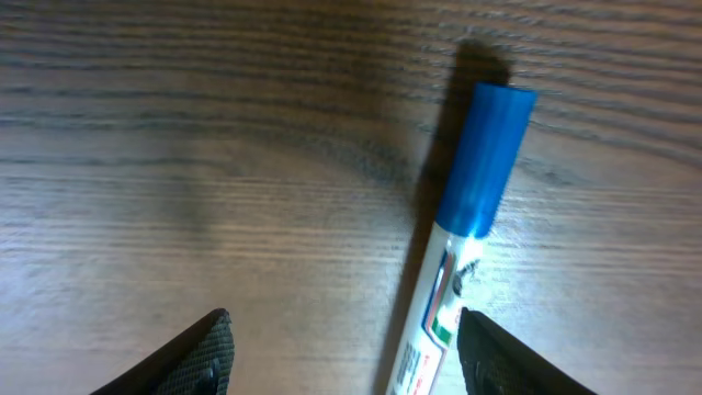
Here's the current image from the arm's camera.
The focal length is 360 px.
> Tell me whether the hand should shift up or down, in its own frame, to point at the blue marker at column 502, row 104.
up
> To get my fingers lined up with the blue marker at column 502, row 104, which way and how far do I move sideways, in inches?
right 1.4 inches
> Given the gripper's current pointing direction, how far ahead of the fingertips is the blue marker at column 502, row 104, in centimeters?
1.2 centimeters
